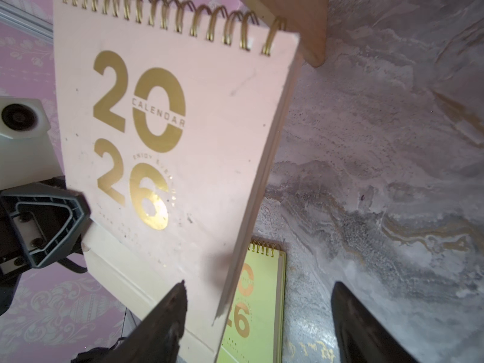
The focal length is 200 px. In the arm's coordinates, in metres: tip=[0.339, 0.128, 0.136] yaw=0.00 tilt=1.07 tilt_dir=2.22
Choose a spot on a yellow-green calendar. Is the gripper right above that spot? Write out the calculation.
Yellow-green calendar: at (252, 335)
Going straight down, the gripper lands at: (365, 273)
Error right in the image ~ -0.133 m
Error up in the image ~ -0.073 m
Image right, in the arm's axes = (cos(yaw), sin(yaw)) = (cos(0.00), sin(0.00)) = (1.000, 0.000)
Image up, in the arm's axes = (-sin(yaw), cos(yaw)) = (0.000, 1.000)
Move = error right * image right + error up * image up = -0.133 * (1.000, 0.000) + (-0.073) * (0.000, 1.000) = (-0.133, -0.073) m
Target = tip + move = (0.339, 0.128) + (-0.133, -0.073) = (0.206, 0.055) m
Distance to move = sqrt((-0.133)**2 + (-0.073)**2) = 0.152 m
Lined up (within 0.02 m)? 0.152 >= 0.02, so no
